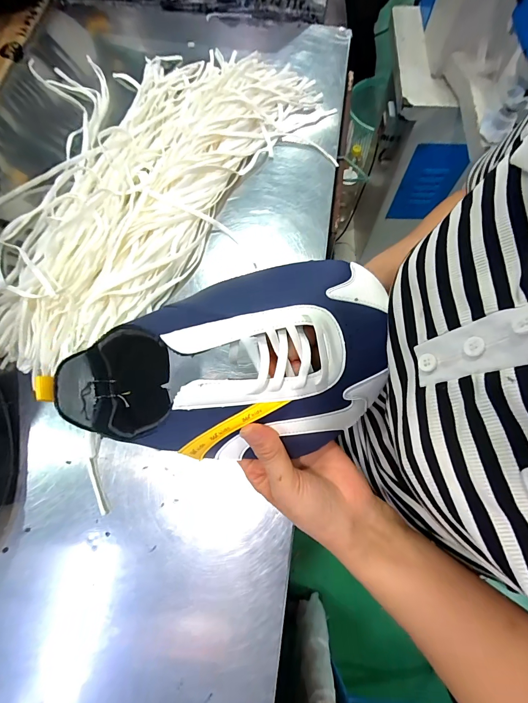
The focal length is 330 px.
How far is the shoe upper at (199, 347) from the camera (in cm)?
24.4
